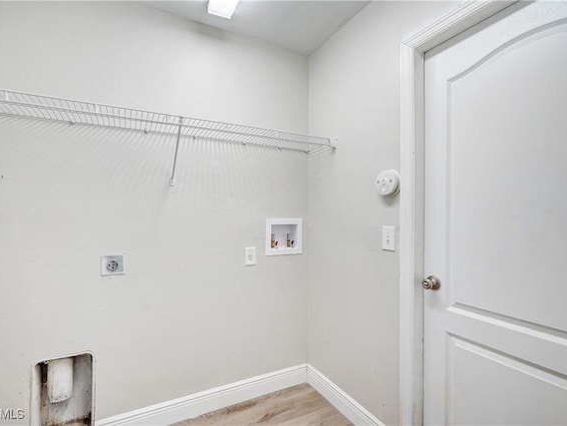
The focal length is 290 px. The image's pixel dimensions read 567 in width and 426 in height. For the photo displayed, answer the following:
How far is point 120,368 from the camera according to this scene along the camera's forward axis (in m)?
1.56

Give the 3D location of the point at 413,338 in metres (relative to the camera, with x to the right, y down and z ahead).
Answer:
(0.61, 0.60, 1.42)

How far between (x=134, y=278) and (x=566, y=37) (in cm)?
208

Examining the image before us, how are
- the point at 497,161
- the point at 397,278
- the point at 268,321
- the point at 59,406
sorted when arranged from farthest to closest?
the point at 268,321 > the point at 397,278 > the point at 497,161 > the point at 59,406

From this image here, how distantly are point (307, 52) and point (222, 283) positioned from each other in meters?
1.70

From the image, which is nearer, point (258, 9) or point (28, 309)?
point (28, 309)

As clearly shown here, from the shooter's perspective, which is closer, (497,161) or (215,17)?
(497,161)

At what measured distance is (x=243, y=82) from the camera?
6.21 ft

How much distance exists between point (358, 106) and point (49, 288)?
1.90 meters

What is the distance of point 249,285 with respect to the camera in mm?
1914

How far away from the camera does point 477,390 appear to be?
1.25 m

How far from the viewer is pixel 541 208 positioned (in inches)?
41.8

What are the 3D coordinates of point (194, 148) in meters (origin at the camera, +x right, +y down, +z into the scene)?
(-0.53, -0.38, 1.73)

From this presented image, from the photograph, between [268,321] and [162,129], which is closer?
[162,129]

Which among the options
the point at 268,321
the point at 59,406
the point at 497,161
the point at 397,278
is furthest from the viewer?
the point at 268,321

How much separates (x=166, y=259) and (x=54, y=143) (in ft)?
2.64

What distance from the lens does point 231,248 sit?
1.85m

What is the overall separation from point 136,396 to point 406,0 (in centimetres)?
249

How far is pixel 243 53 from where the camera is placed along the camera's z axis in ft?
6.20

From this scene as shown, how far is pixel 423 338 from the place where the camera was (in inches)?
56.8

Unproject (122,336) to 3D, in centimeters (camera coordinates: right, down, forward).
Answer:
(-88, 67, 156)

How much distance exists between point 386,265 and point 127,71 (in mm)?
1735

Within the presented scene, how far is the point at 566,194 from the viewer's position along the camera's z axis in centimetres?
101
